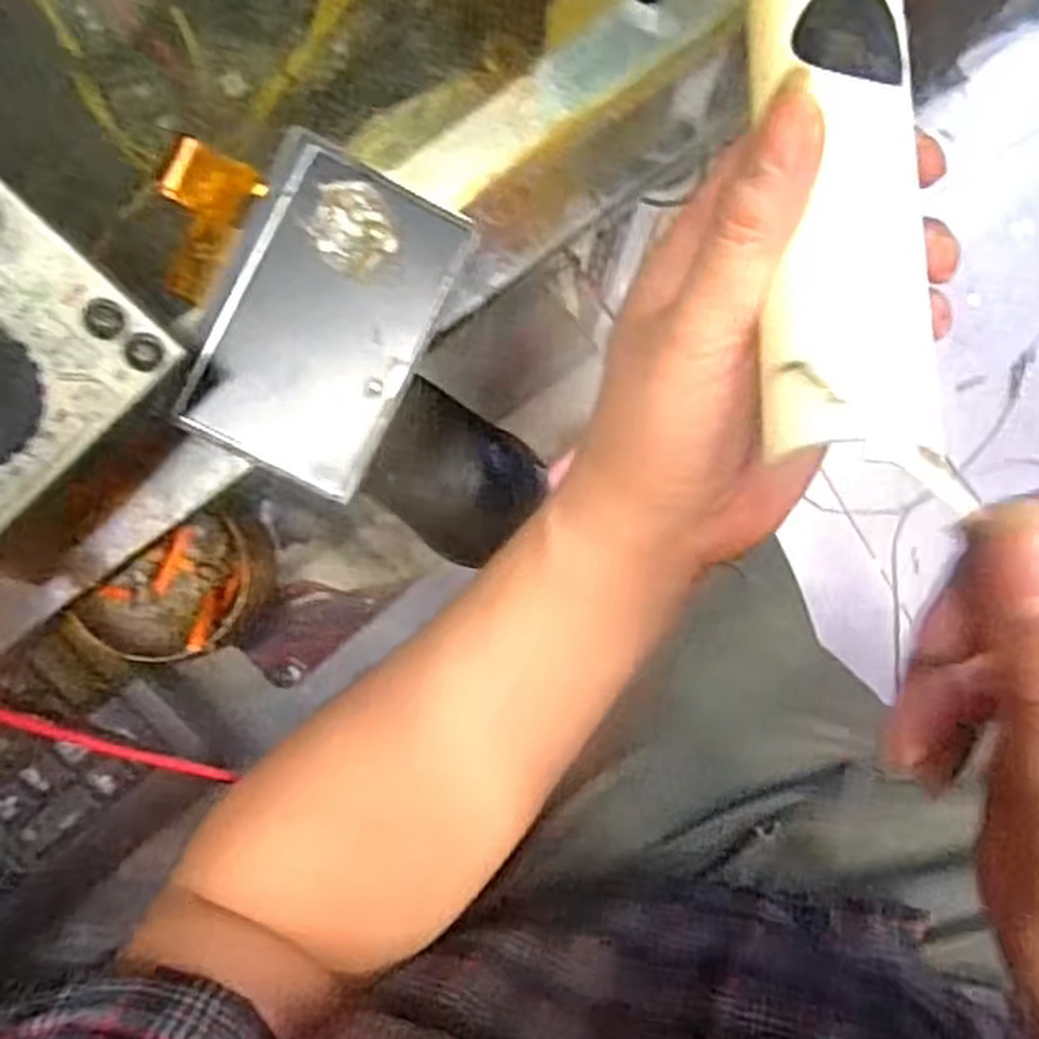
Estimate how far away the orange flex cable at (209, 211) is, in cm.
29.9
